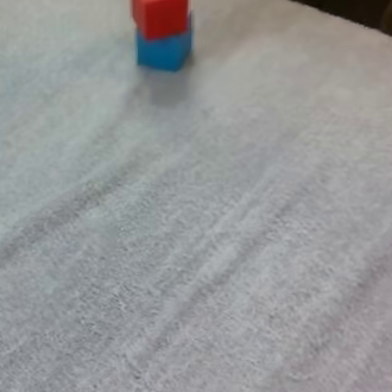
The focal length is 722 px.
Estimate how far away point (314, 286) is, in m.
0.45
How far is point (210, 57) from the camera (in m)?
0.61
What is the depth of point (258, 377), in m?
0.41
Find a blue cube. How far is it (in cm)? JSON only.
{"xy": [163, 51], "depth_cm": 60.3}
